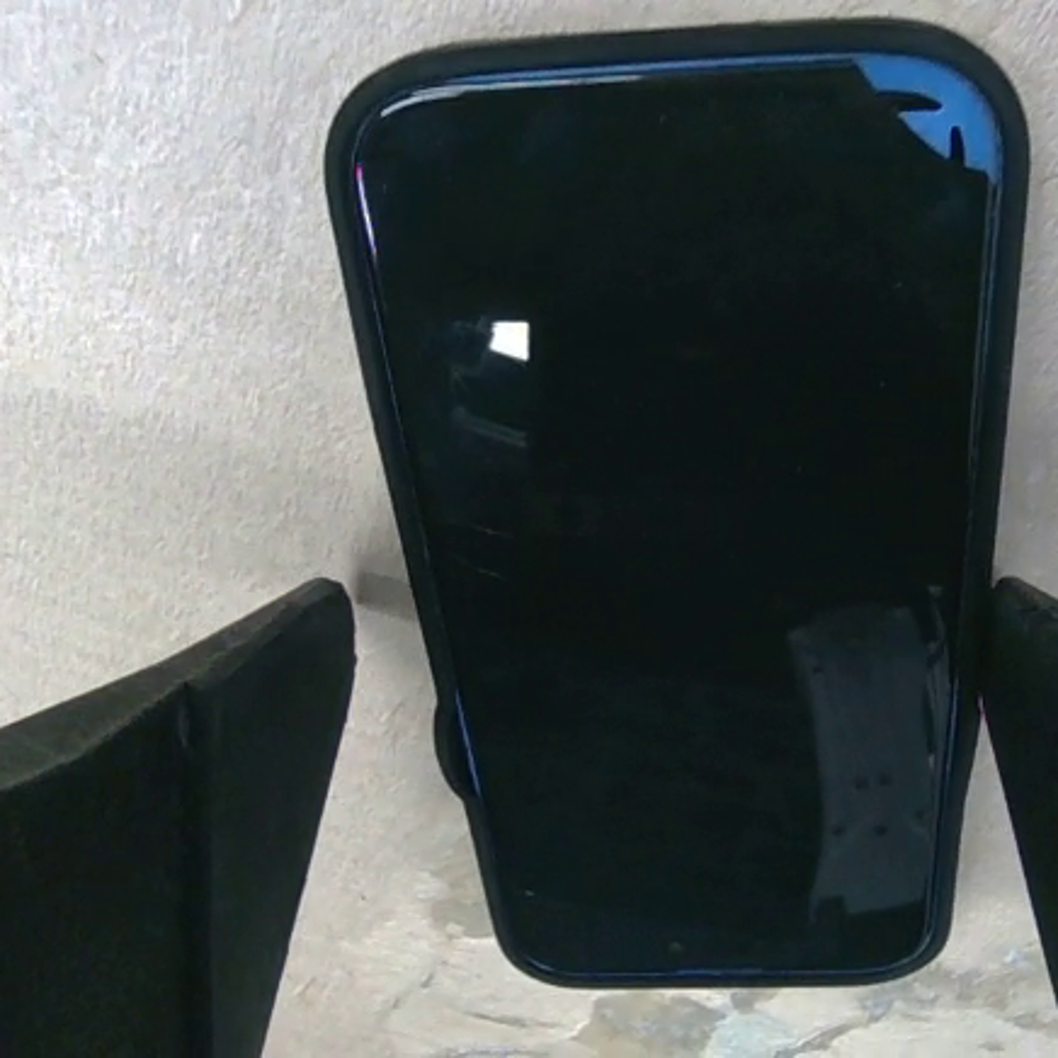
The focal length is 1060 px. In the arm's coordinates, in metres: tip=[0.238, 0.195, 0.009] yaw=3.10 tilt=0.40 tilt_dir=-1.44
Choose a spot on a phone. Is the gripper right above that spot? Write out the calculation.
Phone: at (680, 222)
Going straight down, the gripper lands at: (663, 600)
Gap right in the image ≈ 0.003 m
Gap up in the image ≈ 0.055 m
Image right, in the arm's axes = (cos(yaw), sin(yaw)) = (cos(3.10), sin(3.10)) = (-0.999, 0.042)
Image up, in the arm's axes = (-sin(yaw), cos(yaw)) = (-0.042, -0.999)
Move = gap right × image right + gap up × image up = 0.003 × (-0.999, 0.042) + 0.055 × (-0.042, -0.999) = (-0.005, -0.055) m
New position = tip + move = (0.238, 0.195) + (-0.005, -0.055) = (0.233, 0.140) m
Length of the move = √((-0.005)² + (-0.055)²) = 0.055 m
Lined up (within 0.02 m)? 0.055 ≥ 0.02, so no
